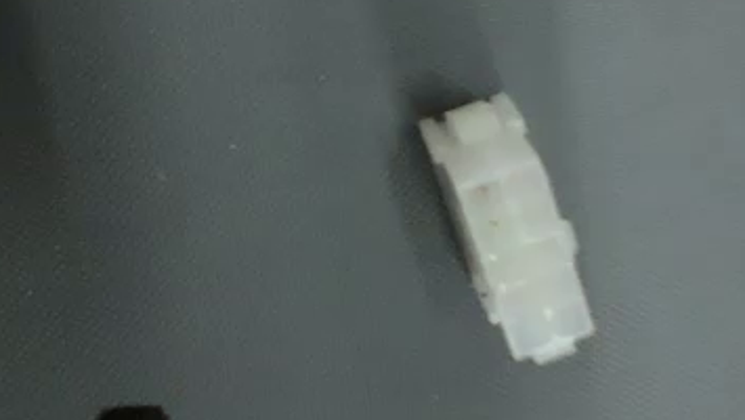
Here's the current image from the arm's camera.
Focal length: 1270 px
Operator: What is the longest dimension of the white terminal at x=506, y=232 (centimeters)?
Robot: Approx. 3.0cm.
